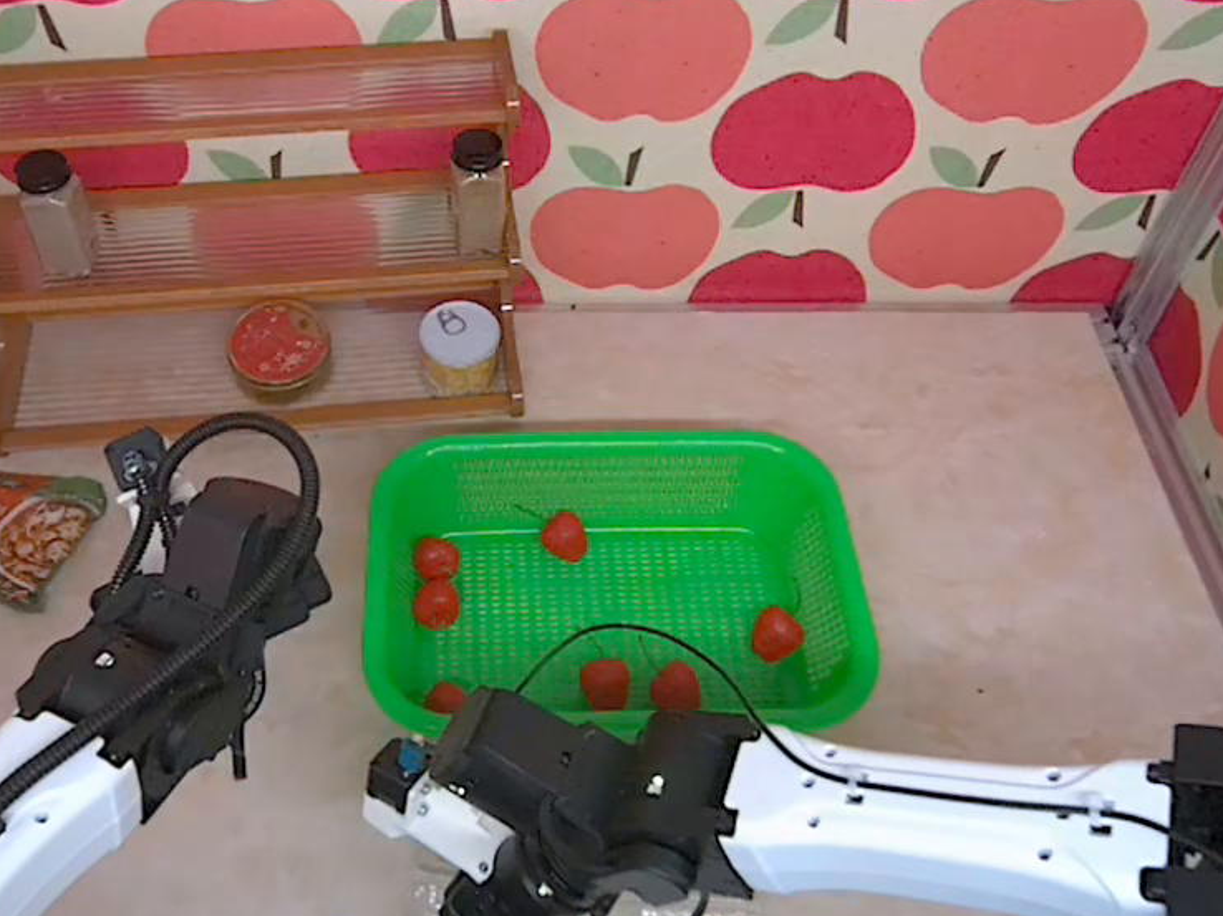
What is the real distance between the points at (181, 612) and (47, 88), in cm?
58.8
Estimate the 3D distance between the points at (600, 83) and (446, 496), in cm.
39.2
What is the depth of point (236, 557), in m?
0.591
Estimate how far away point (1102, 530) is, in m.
1.074
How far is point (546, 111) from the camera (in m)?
1.103
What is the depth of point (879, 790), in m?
0.520
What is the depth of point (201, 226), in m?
1.189
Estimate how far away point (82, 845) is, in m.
0.518
